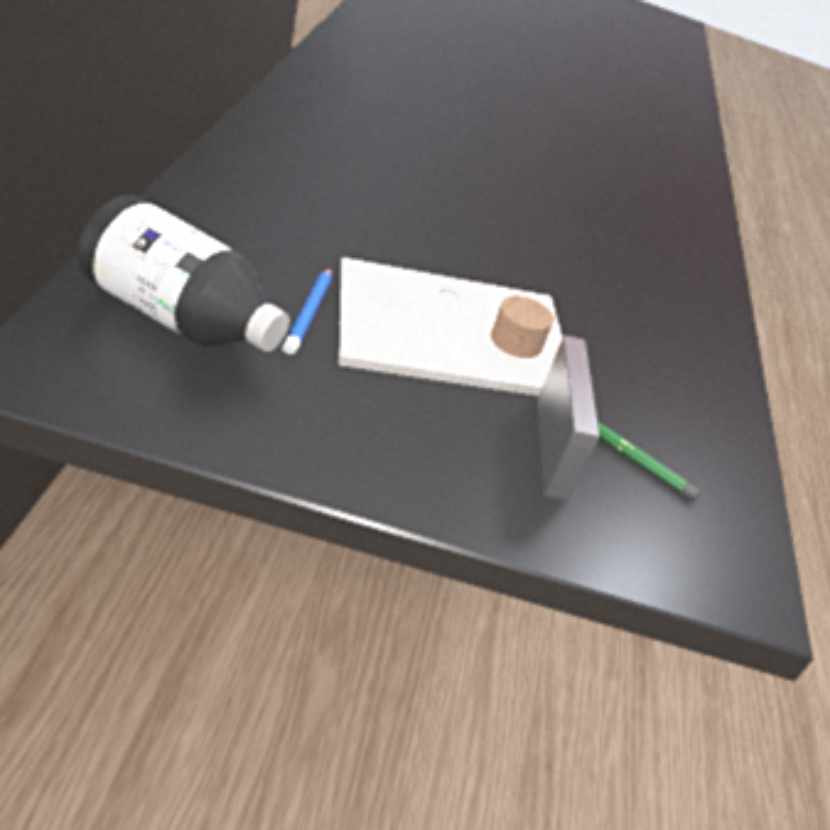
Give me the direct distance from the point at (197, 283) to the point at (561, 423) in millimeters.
about 262 millimetres
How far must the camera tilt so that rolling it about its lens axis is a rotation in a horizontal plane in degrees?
about 50°
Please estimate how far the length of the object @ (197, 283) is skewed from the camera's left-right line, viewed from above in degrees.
about 31°
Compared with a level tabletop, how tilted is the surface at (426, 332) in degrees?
about 0°
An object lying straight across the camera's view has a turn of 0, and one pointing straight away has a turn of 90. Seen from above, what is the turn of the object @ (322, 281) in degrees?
about 80°
